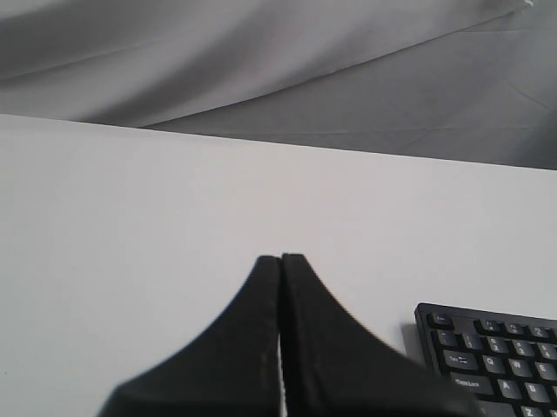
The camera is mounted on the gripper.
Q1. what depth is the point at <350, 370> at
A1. 6.2 cm.

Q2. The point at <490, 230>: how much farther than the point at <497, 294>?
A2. 8.5 cm.

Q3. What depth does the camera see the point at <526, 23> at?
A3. 88.7 cm.

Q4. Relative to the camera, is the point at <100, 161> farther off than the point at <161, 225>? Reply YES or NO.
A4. YES.

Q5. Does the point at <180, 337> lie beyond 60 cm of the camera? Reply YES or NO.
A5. NO.

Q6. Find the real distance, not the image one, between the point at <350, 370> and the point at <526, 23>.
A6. 103.1 cm.

